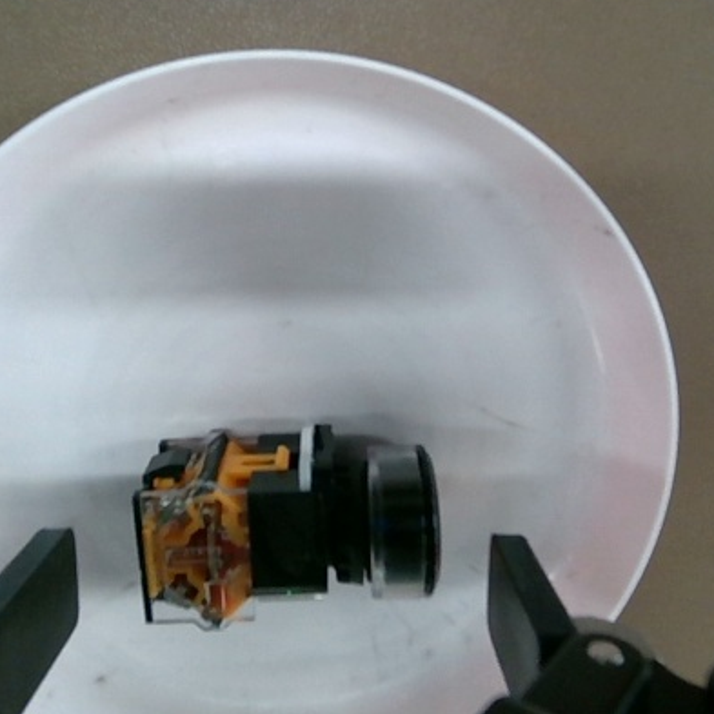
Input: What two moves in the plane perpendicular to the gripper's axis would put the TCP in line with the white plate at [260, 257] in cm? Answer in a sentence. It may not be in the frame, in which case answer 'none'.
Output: That's 0.7 cm left and 6.8 cm up.
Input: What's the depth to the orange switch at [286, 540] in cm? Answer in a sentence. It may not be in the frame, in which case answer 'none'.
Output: The camera is 15.4 cm from the orange switch at [286, 540].
